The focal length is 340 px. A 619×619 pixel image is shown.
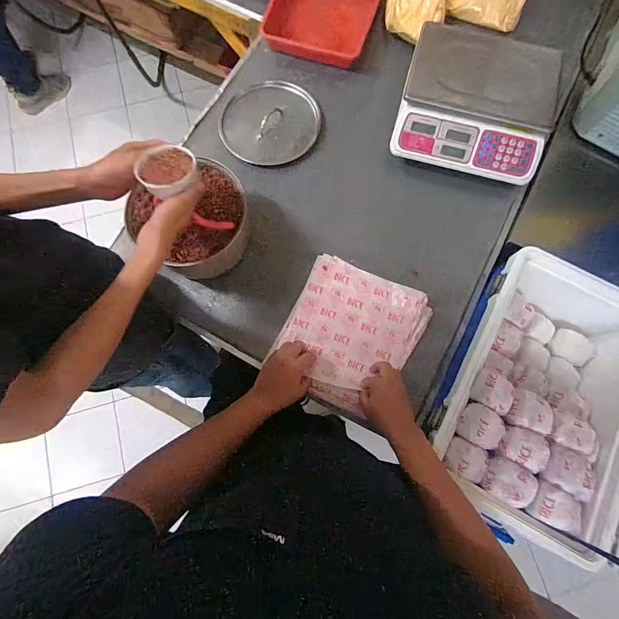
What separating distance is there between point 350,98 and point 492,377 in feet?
2.401

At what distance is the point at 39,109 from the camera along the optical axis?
1797 mm

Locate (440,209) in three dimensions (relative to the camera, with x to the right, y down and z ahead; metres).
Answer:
(0.308, -0.235, 0.805)

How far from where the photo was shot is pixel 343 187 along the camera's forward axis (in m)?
0.855

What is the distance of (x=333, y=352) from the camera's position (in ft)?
2.407

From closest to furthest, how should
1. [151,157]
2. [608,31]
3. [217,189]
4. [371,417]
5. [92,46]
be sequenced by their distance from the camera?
[151,157], [371,417], [217,189], [608,31], [92,46]

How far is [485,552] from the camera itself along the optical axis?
44.1 cm

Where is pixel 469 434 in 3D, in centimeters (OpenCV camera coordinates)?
(28.2, 22.1, 60.5)

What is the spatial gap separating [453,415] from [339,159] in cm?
63.1

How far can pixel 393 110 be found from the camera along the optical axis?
82.3 centimetres

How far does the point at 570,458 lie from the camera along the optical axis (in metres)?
0.592

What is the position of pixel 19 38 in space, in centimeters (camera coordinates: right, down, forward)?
(-143.0, -133.5, 169.0)

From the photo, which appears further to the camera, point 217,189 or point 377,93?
point 377,93

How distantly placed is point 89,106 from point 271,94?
1515mm

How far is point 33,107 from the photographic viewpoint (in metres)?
1.799

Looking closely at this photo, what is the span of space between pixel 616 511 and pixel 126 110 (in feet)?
7.703

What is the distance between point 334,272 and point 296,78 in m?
0.533

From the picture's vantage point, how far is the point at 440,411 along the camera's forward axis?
62.8 centimetres

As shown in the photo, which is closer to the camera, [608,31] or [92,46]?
[608,31]

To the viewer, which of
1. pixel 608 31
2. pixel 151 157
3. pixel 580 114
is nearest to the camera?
pixel 151 157

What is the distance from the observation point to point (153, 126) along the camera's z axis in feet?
5.845

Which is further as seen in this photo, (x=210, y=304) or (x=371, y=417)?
(x=210, y=304)

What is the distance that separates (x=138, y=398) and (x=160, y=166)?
1.253 metres
